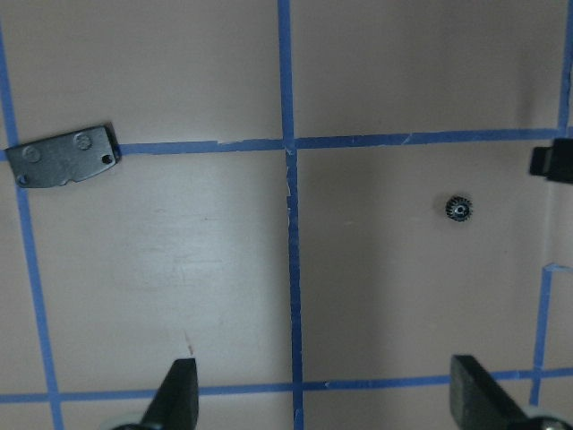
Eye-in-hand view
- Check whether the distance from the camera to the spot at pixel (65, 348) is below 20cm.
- No.
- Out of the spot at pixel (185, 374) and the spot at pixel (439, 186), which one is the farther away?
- The spot at pixel (439, 186).
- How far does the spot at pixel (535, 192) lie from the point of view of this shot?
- 38.0cm.
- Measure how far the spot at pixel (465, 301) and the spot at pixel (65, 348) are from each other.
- 39.0cm.
